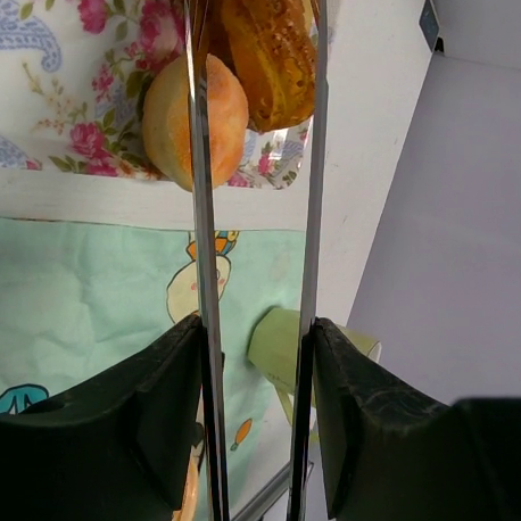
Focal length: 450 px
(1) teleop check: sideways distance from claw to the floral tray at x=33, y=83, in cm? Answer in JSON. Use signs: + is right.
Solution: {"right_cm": -8.9}
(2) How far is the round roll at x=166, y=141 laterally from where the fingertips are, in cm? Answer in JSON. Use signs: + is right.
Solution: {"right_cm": -4.4}
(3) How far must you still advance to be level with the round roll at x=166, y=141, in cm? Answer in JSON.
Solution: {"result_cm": 9.4}
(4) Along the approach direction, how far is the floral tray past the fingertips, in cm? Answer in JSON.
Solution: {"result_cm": 8.6}
